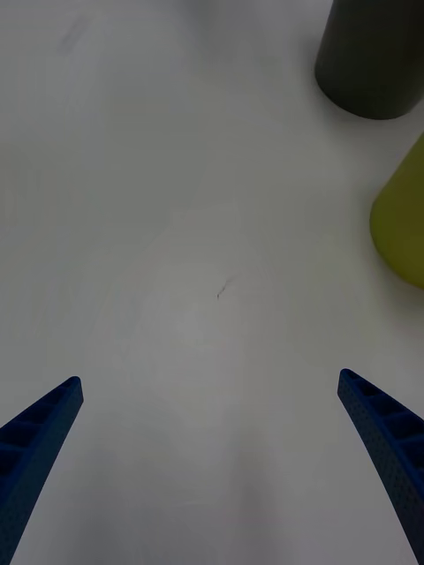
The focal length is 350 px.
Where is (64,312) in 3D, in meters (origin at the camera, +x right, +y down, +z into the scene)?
(-0.136, 0.026, 0.327)

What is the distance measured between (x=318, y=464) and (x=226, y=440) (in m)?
0.084

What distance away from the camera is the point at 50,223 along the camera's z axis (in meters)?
0.360

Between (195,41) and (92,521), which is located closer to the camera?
(92,521)

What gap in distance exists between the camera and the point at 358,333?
358 mm

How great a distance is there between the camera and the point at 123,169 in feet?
1.304

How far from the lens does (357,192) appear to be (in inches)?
16.89

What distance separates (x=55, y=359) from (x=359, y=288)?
31.7cm

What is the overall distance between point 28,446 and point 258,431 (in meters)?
0.236

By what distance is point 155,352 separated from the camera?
324mm

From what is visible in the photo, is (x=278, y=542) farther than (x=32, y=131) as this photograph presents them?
No

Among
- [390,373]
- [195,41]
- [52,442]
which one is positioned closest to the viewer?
[52,442]

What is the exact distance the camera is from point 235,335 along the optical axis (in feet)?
1.114

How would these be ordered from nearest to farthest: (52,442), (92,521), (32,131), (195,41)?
(52,442), (92,521), (32,131), (195,41)

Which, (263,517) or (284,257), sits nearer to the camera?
(263,517)

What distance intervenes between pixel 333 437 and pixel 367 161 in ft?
1.131

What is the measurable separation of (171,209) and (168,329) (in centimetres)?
13.6

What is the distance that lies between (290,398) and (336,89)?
1.341 feet

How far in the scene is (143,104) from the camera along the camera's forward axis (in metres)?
0.436

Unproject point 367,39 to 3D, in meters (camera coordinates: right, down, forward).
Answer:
(0.182, -0.281, 0.391)

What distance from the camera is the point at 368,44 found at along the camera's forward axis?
39.5 cm

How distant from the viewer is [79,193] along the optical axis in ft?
1.245

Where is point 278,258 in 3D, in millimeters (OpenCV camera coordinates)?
(77, -29, 379)
